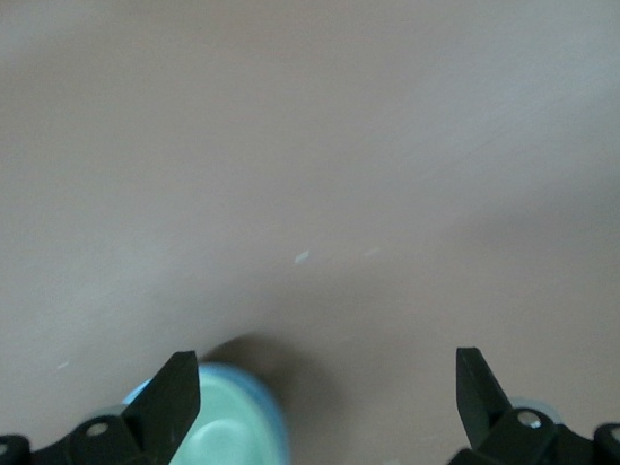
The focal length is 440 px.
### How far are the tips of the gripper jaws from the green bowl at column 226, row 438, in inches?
approx. 8.8 in

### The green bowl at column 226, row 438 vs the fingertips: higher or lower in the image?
lower

